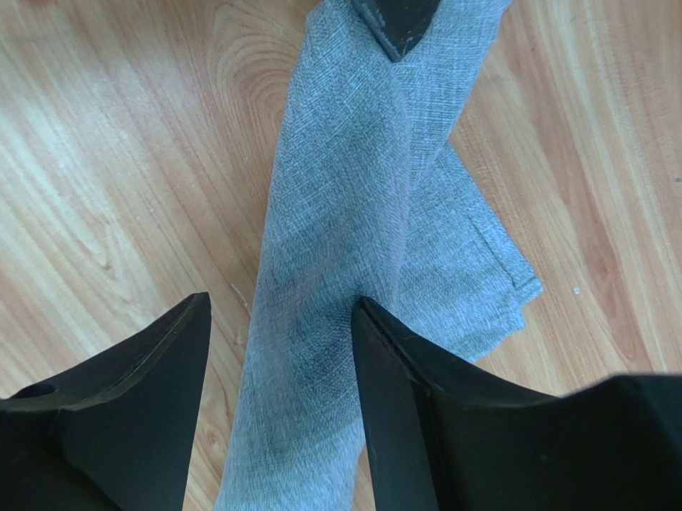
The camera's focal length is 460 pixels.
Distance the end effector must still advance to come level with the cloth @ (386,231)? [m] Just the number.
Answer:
0.018
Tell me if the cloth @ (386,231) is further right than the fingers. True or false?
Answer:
true
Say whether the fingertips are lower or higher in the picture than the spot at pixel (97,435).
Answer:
higher
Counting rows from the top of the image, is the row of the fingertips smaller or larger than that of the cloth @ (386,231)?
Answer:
larger
